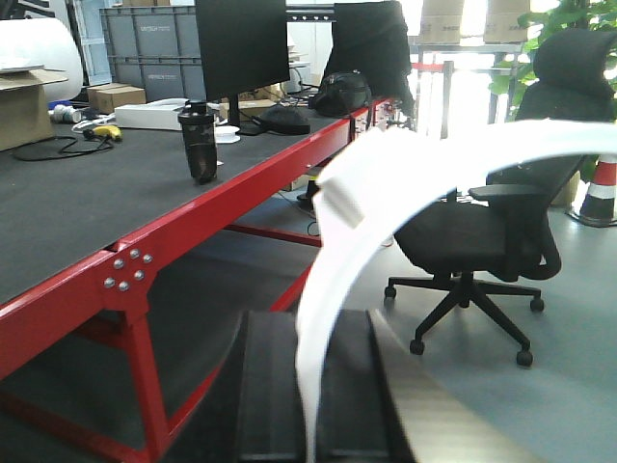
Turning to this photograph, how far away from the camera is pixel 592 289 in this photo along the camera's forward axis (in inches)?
101.72

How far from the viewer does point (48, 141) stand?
1.514 metres

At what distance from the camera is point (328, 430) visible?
7.8cm

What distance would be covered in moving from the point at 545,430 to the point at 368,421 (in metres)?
2.031

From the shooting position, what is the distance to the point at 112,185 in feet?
3.639

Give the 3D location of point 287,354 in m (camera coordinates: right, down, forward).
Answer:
(-0.004, 0.027, 0.094)

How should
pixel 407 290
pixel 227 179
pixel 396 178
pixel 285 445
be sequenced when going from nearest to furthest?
pixel 285 445
pixel 396 178
pixel 227 179
pixel 407 290

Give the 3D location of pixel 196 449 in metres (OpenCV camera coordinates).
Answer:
(-0.017, 0.034, 0.071)

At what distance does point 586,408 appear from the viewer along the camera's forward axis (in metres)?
1.850

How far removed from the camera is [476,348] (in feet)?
7.181

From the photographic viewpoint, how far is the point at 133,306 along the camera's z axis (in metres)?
0.914

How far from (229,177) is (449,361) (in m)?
1.438

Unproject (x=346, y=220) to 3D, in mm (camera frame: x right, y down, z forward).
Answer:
(8, 0, 104)

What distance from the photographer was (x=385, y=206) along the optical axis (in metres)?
0.095

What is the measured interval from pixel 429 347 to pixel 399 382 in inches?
89.24

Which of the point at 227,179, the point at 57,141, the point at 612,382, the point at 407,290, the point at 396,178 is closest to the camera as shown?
the point at 396,178

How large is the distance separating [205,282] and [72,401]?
0.804 m

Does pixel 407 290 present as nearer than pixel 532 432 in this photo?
No

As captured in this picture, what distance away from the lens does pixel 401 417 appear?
7.5 cm

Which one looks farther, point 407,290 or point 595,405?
point 407,290

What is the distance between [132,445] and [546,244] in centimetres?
176.3

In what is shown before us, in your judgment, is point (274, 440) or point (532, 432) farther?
point (532, 432)

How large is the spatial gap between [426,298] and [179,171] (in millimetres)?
1742
